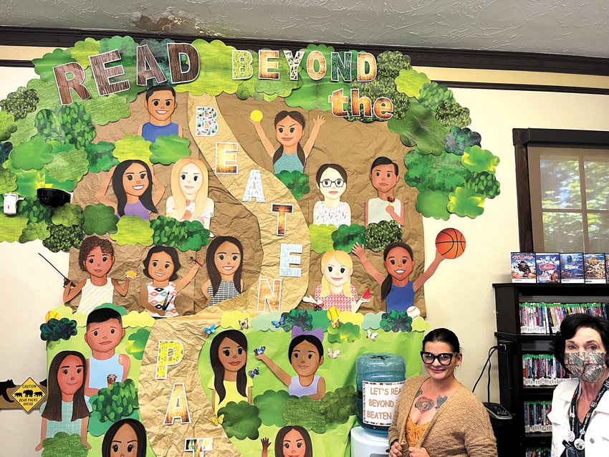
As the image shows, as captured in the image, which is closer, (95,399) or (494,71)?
(95,399)

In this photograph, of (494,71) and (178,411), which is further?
(494,71)

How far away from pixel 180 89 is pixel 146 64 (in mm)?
277

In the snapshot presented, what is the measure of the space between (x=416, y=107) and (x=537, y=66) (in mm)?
1054

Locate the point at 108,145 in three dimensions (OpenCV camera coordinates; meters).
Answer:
(-1.30, -0.55, 3.11)

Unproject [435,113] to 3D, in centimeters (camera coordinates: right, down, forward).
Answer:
(93, -82, 336)

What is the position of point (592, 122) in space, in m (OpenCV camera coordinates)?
(2.19, -0.80, 3.57)

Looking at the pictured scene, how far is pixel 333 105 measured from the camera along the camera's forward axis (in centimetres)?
329

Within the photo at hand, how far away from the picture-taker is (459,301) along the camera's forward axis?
3.27 metres

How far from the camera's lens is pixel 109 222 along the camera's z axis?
304cm

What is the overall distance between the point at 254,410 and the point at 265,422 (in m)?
0.10

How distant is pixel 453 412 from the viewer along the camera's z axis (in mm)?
2297

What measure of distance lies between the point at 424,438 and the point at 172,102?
2.56 meters

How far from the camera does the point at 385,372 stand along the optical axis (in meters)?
2.99

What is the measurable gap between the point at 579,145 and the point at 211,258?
9.27ft

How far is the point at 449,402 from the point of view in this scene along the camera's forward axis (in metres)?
2.33

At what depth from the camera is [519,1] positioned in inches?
115

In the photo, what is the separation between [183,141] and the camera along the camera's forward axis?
3.15m

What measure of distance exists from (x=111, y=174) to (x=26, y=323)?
3.58ft

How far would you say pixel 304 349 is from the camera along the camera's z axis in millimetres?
3023
